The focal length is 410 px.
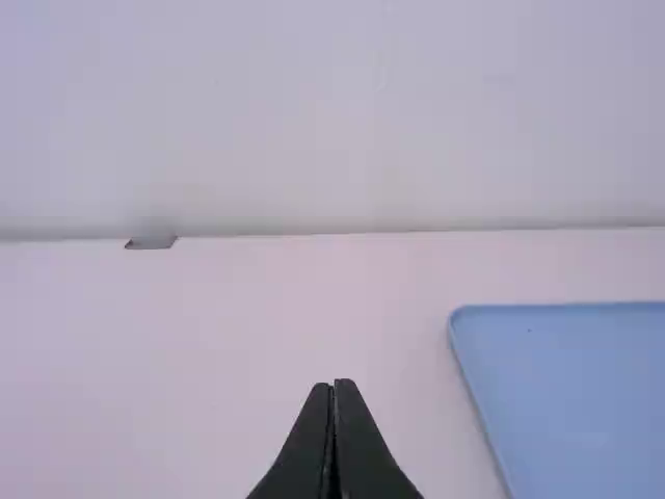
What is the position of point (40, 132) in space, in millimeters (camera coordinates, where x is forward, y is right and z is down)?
(532, -388, -161)

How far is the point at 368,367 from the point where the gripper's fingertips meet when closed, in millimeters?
282

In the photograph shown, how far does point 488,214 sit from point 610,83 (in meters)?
0.22

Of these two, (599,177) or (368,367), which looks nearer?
(368,367)

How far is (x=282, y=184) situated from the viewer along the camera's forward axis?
57.4cm

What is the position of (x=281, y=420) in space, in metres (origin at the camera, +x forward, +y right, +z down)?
(0.319, -0.041, 0.131)

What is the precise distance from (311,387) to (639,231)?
0.54 m

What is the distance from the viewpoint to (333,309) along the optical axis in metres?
0.44

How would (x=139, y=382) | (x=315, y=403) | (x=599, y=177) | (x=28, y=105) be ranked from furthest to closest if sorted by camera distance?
1. (x=599, y=177)
2. (x=28, y=105)
3. (x=139, y=382)
4. (x=315, y=403)

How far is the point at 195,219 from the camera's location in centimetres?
59.9

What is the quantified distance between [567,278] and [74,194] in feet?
2.19

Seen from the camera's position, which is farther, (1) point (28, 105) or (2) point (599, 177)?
(2) point (599, 177)

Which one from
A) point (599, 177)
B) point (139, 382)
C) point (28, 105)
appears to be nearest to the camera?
point (139, 382)

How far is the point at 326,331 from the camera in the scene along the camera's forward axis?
1.341ft

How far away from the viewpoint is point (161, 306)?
1.461 feet

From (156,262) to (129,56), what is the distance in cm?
25.3

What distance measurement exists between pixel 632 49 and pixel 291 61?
0.41m

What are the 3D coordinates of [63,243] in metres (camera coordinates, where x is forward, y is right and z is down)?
(0.569, -0.380, -0.015)

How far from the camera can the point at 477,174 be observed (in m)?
0.57

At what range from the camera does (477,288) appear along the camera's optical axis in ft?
1.53

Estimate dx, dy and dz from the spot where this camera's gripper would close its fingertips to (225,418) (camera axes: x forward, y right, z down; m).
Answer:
(0.227, -0.086, 0.095)

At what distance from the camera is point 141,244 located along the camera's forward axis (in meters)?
0.56

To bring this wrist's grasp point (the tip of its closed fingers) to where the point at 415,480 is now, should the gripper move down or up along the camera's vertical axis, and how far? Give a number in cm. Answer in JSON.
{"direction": "down", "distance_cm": 12.0}

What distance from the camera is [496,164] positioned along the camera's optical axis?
56.3 cm

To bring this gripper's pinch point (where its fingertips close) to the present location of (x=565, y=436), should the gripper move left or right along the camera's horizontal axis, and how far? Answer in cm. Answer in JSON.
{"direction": "right", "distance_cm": 17.2}

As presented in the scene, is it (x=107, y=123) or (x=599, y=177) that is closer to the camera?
(x=107, y=123)

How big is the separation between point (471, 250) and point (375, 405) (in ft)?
0.95
